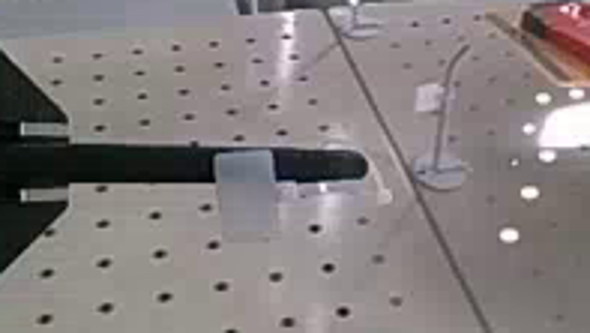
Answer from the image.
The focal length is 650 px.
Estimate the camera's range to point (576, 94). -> 480 mm
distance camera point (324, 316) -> 330 mm
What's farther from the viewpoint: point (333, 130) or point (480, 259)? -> Point (333, 130)
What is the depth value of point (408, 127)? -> 443 mm
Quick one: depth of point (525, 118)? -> 455 mm
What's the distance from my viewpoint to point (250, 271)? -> 349 mm
